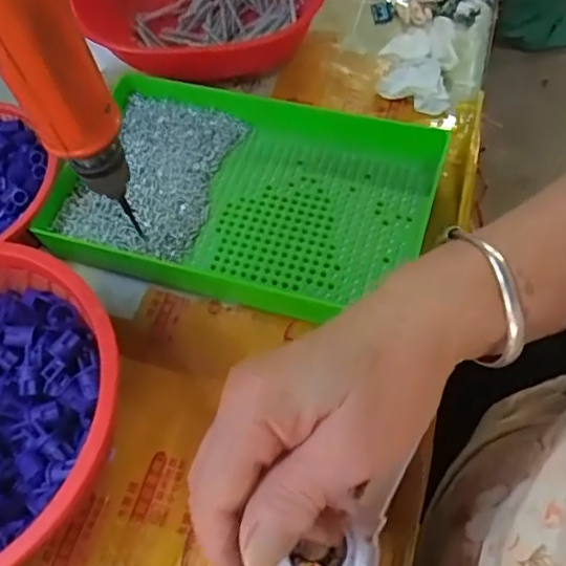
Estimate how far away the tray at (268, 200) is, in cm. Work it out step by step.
Edges: (60, 171), (424, 237)
Actual size ≈ 24.4 cm
Size in pixels = sqrt((424 - 60)^2 + (237 - 171)^2) = 370 px
Focal length ≈ 600 px
Distance from the camera = focal length * actual size / size in pixels = 600 * 24.4 / 370 = 39.6 cm
